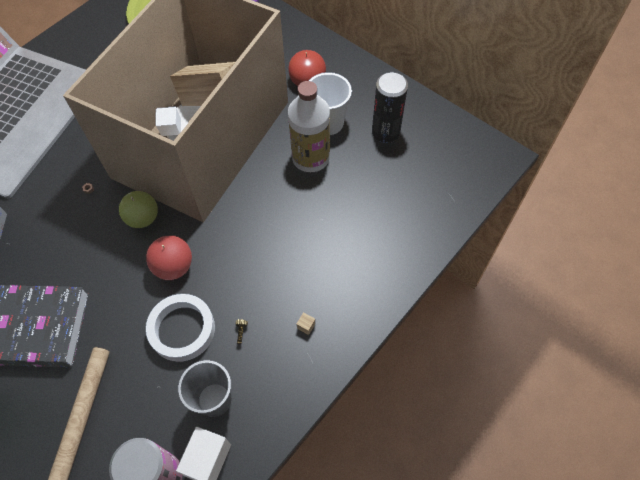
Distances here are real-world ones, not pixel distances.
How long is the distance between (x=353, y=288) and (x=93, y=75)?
52.4cm

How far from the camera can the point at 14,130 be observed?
1127 millimetres

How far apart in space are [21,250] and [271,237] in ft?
1.390

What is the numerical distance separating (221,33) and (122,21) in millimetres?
321

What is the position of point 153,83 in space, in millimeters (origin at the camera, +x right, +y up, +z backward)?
(-297, 279, -1078)

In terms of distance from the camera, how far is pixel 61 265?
1.008 m

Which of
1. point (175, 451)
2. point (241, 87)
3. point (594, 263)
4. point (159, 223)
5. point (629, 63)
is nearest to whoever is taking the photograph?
point (175, 451)

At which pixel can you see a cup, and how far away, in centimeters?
[206,388], 90.5 centimeters

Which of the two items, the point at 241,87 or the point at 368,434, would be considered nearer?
the point at 241,87

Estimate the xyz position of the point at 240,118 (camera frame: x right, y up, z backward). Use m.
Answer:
(-0.132, 0.202, -1.004)

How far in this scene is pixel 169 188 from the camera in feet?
3.249

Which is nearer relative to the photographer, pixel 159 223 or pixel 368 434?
pixel 159 223

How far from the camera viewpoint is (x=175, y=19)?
1058 mm

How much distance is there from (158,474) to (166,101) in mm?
684

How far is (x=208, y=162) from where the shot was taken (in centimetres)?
96.5

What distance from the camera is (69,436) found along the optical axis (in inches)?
33.63

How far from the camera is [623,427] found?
1457mm

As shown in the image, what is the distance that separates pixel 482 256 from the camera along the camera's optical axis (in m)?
1.481
